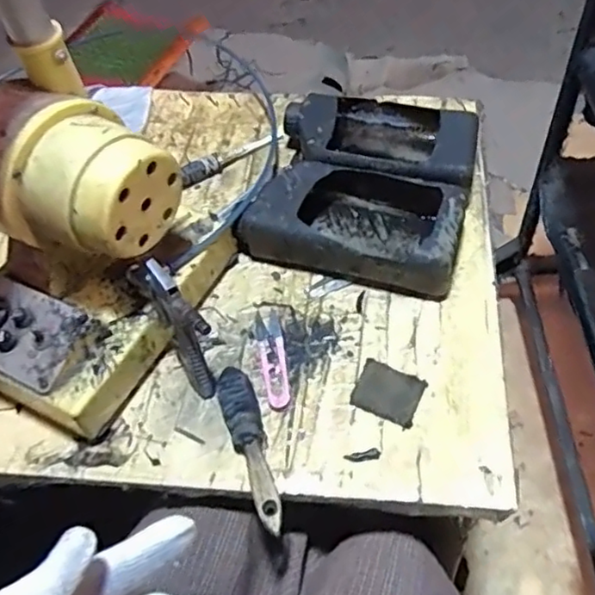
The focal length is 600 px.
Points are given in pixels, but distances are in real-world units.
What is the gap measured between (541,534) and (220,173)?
698 millimetres

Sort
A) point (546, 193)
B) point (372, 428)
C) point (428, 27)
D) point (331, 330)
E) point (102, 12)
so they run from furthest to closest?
point (428, 27) → point (102, 12) → point (546, 193) → point (331, 330) → point (372, 428)

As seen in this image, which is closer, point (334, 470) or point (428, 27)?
point (334, 470)

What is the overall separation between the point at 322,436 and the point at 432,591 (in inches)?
5.72

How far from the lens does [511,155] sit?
5.308 ft

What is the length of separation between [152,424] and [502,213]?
0.935 meters

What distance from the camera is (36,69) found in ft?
1.519

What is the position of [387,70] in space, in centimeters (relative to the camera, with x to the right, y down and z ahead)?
(24.8, -63.3, 158.2)

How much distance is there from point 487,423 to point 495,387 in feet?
0.103

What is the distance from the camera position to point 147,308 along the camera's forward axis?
1.799ft

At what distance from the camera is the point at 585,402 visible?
1033 mm

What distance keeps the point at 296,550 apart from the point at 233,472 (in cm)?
9.1

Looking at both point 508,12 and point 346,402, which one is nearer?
point 346,402

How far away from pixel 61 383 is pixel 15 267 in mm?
113

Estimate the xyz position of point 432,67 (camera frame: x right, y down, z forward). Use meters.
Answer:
(0.376, -0.639, 1.568)

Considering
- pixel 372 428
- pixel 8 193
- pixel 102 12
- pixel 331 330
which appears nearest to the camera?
pixel 8 193

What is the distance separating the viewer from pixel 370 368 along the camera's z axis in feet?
1.794

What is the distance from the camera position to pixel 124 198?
45.4cm

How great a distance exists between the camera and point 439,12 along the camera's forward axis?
1.886 m

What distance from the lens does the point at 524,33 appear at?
1907mm

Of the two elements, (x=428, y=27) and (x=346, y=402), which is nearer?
(x=346, y=402)

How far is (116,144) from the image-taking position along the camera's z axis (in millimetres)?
456

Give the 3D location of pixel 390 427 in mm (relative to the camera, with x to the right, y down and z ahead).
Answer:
(79, 105, 519)
